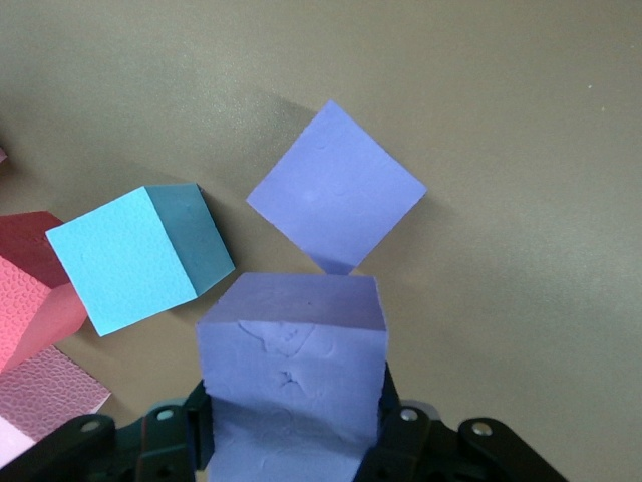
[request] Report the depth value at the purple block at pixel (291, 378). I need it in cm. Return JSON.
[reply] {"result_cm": 12.3}
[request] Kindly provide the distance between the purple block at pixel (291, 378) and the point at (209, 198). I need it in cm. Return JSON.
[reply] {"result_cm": 15.4}
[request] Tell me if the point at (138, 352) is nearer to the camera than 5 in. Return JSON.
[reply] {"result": false}
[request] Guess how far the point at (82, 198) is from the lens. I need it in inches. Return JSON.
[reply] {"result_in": 9.8}
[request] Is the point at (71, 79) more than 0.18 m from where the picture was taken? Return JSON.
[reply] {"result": true}
